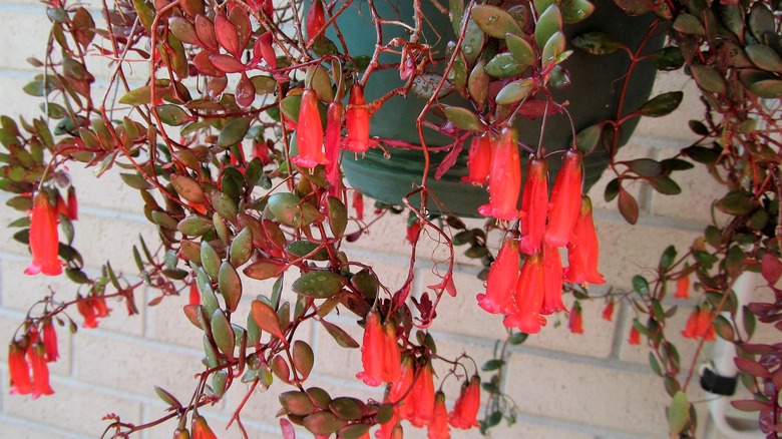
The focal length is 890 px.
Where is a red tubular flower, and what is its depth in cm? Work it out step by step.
Position in the image: (564, 199)
Edge pixels: (555, 246), (574, 151)
Size in the image = √((574 - 555)² + (246 - 151)²) = 97 px
Real size ≈ 2.9 cm
Distance from the camera = focal length × real size / size in the image = 890 × 2.9 / 97 = 26.6 cm
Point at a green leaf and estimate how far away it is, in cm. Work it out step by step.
Position in the image: (319, 284)
Edge pixels: (291, 287), (346, 282)
Size in the image = √((346 - 291)² + (287 - 282)²) = 55 px
Real size ≈ 1.7 cm
Distance from the camera = focal length × real size / size in the image = 890 × 1.7 / 55 = 27.5 cm
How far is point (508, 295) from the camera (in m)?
0.286
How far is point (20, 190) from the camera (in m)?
0.388
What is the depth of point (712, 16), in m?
0.289
